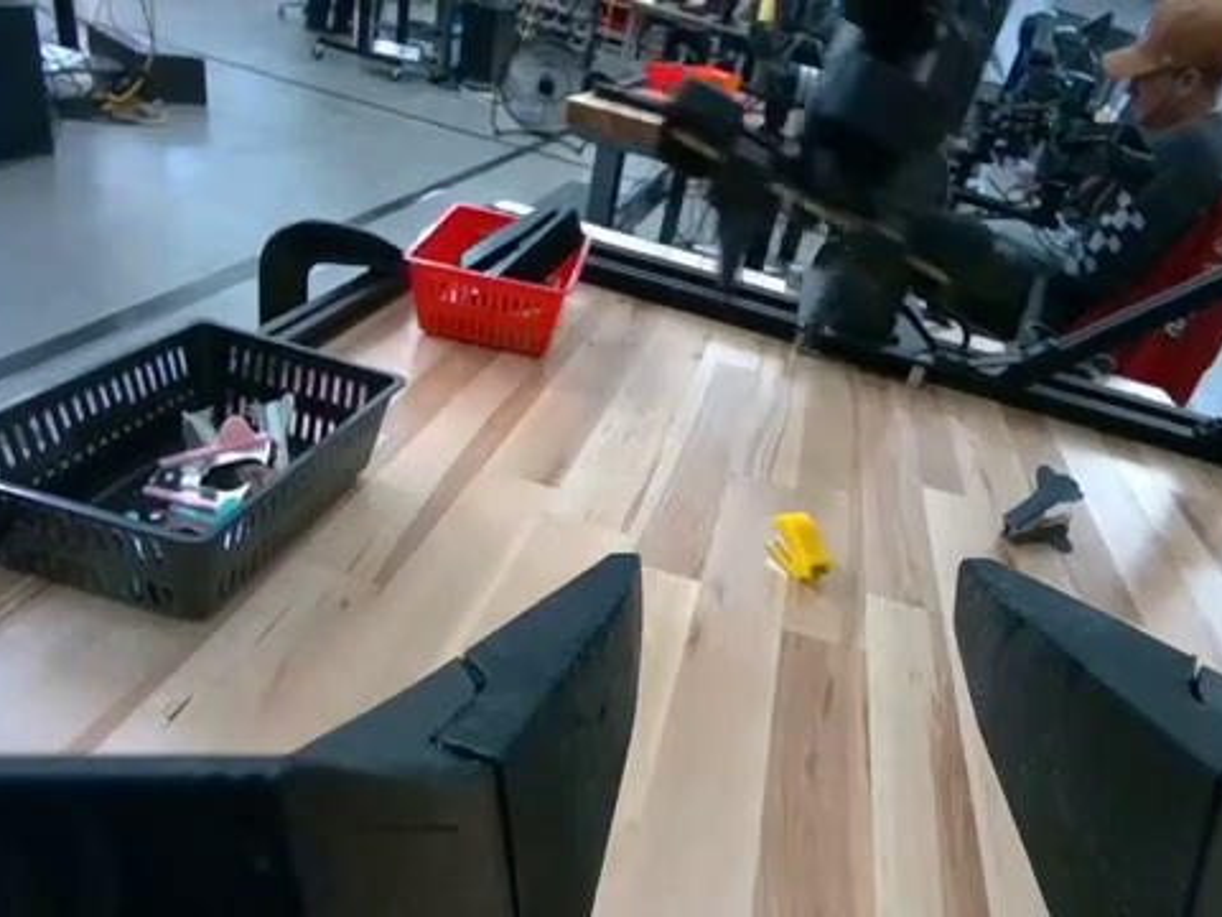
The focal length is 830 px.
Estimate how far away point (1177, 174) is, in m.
1.686
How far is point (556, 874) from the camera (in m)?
0.071
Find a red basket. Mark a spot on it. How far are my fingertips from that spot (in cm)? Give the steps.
Where the fingertips would meet: pixel (804, 610), depth ≈ 11.0 cm
Red basket: pixel (487, 309), depth ≈ 58.0 cm
Ahead = object depth - fingertip depth = 58.0 - 11.0 = 47.0 cm
Right of the fingertips ≈ -18.0 cm
Down from the fingertips ≈ -12.9 cm
Distance = √(ahead² + right² + down²) = √(47.0² + (-18.0)² + (-12.9)²) = 52.0 cm
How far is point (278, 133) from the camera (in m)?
3.645
